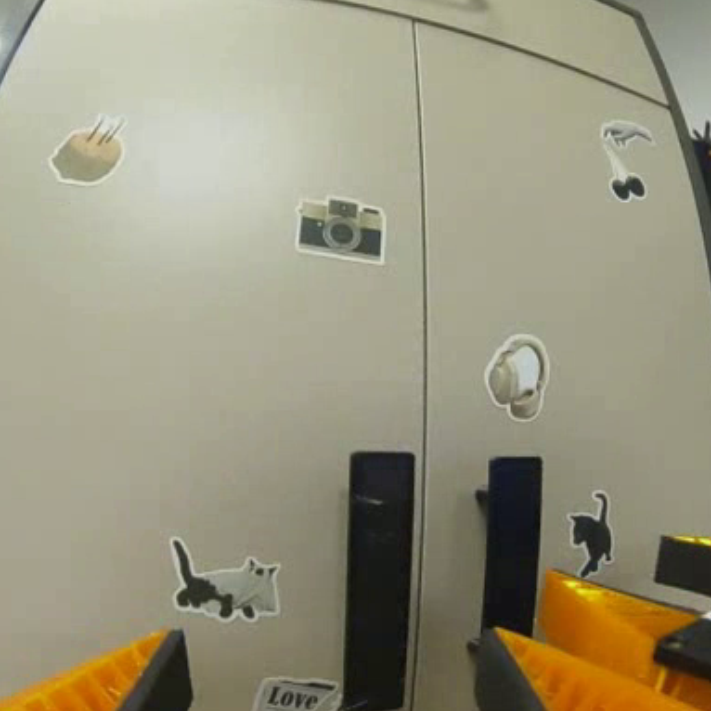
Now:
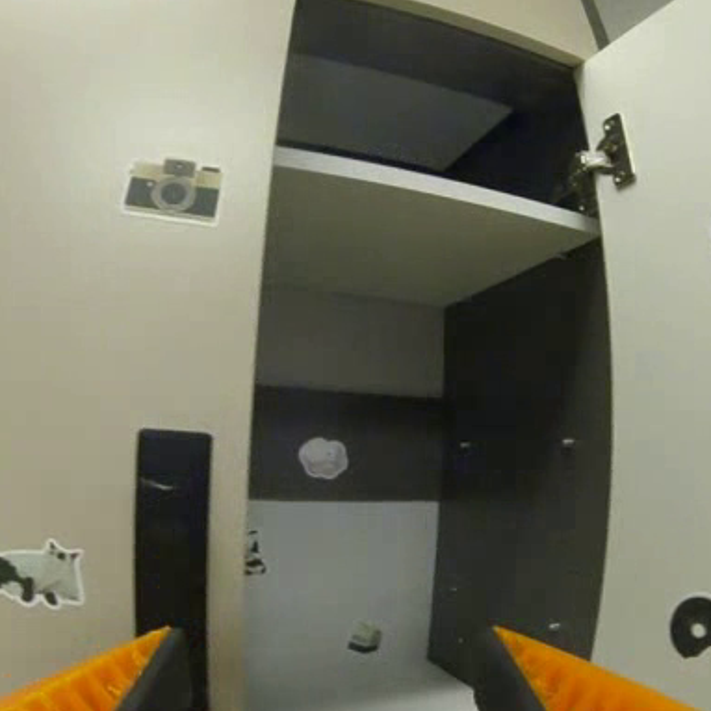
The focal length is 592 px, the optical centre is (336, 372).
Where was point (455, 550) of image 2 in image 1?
hidden
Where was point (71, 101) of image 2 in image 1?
[228, 137]
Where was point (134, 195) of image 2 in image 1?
[307, 234]
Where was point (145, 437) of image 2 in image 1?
[357, 458]
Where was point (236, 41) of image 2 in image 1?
[369, 82]
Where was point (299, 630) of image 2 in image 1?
hidden
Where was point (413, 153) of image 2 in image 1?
hidden
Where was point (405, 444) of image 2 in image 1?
hidden
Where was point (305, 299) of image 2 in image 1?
hidden
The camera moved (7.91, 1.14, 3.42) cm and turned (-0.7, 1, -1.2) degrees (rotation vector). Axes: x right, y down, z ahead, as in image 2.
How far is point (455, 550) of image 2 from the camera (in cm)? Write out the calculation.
Match in image 1: hidden, so can't triangulate
Estimated depth ≈ 58.1 cm
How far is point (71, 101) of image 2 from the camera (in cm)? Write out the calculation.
Match in image 1: (228, 137)
Lens distortion: too large to triangulate
Estimated depth ≈ 26.2 cm
